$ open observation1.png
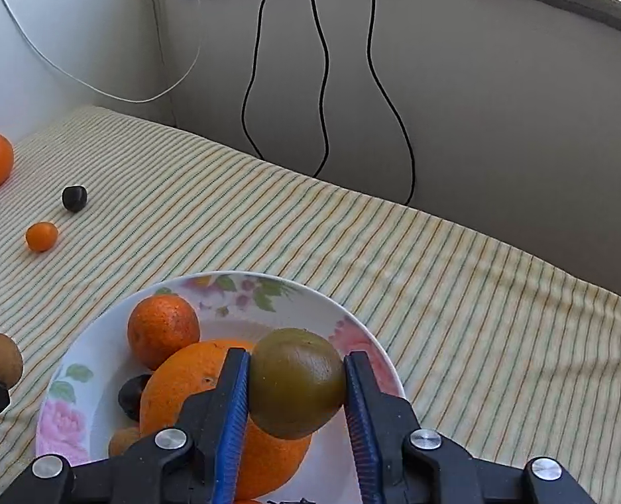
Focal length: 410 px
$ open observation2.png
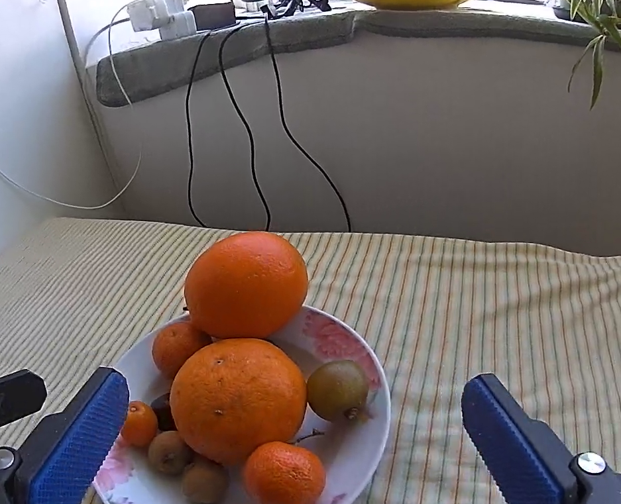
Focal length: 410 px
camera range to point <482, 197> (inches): 19
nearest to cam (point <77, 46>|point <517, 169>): point <517, 169>
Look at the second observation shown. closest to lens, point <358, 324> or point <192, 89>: point <358, 324>
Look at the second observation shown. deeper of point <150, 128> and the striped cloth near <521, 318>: point <150, 128>
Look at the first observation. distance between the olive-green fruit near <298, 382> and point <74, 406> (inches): 5
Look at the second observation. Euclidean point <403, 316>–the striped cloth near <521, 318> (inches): 4
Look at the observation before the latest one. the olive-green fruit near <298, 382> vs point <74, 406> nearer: olive-green fruit near <298, 382>
